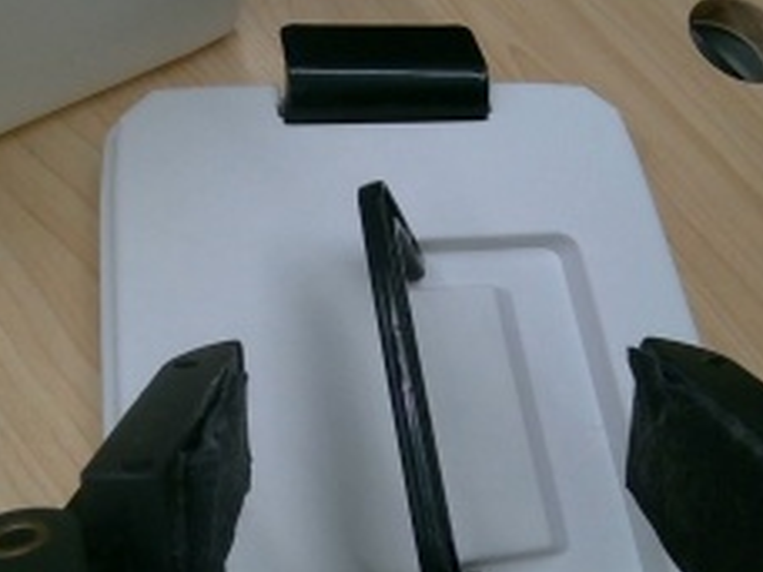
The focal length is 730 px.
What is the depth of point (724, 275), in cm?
27.3
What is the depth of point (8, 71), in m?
0.22
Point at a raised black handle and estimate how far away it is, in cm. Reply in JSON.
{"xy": [416, 393], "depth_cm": 16.0}
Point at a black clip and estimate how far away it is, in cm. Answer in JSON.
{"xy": [383, 71], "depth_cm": 23.0}
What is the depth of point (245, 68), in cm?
26.9
